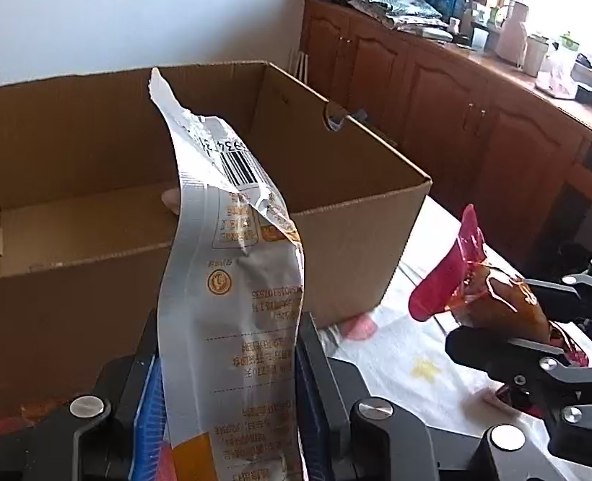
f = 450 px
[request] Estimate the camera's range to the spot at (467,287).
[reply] 19.6 cm.
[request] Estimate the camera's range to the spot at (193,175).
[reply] 10.2 cm.
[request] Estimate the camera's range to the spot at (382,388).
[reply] 26.6 cm.
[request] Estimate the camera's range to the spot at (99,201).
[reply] 35.8 cm.
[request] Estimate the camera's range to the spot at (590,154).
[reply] 92.9 cm.
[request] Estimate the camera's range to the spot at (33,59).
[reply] 124.7 cm.
